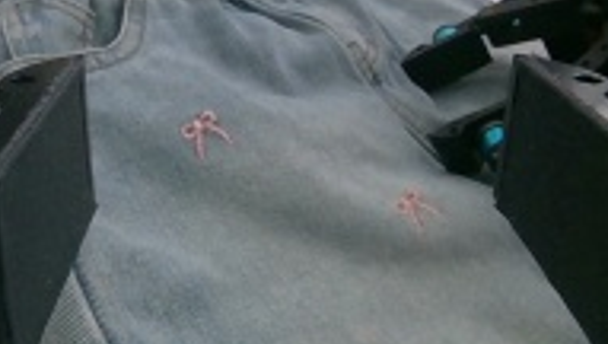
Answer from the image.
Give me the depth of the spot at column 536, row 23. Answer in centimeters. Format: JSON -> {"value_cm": 32.3}
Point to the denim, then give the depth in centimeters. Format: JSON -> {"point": [262, 84], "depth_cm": 29.7}
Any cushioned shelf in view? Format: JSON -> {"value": false}
